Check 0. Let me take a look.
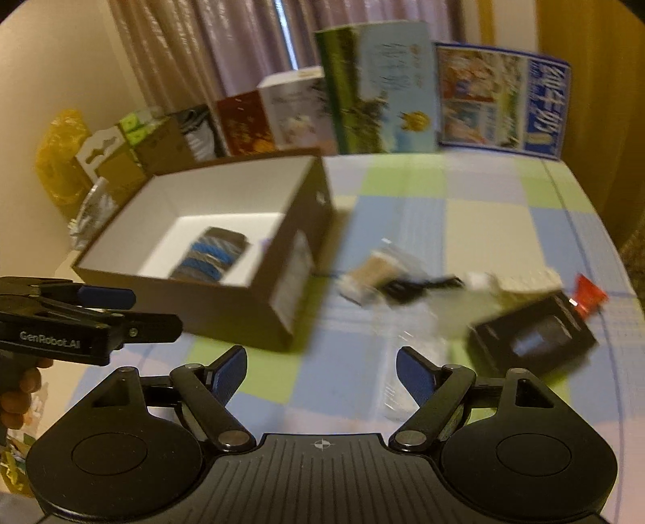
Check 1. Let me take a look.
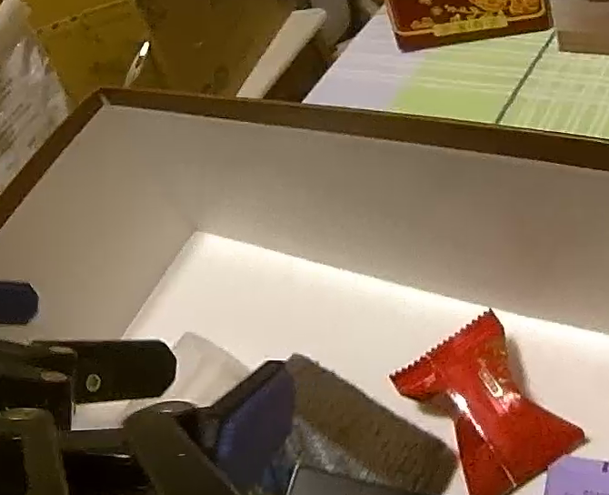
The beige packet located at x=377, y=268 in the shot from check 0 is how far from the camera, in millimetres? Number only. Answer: 361
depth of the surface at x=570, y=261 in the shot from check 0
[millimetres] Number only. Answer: 317
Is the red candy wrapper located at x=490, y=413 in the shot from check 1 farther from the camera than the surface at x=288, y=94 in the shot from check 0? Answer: No.
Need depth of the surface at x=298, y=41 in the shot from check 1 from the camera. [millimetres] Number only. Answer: 1252
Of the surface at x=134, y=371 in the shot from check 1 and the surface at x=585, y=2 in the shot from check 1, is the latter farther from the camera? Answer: Yes.
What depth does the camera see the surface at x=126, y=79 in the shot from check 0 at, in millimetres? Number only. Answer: 1312
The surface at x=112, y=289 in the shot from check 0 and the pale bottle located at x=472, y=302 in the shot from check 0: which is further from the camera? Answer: pale bottle located at x=472, y=302 in the shot from check 0
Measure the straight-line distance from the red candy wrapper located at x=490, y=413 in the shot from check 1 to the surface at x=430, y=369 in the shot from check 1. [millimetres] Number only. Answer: 34
